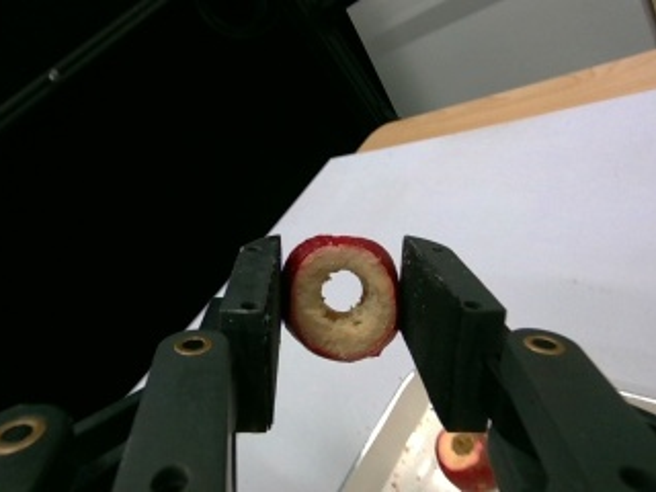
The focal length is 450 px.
What's the z-distance of the spot at <310, 263> from the camera? [cm]
Answer:
8.6 cm
Range to the spot at <638, 318>? [cm]
Answer:
21.1 cm
does the spot at <390, 66> exceed 300 cm in distance from the camera
(yes/no)
Answer:
no
Has the spot at <564, 224> got more than 40 cm of space between it and the camera? (yes/no)
Answer:
no
Looking at this photo, what's the depth of the cored hawthorn at <341, 298>? [cm]
Answer:
36.9 cm
So how far away from us is the spot at <605, 78> in this picture? [cm]
Answer:
39.4 cm
